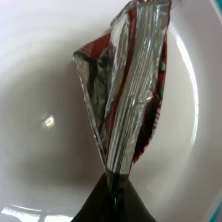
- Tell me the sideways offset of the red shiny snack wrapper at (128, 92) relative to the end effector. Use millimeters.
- Right: 6 millimeters
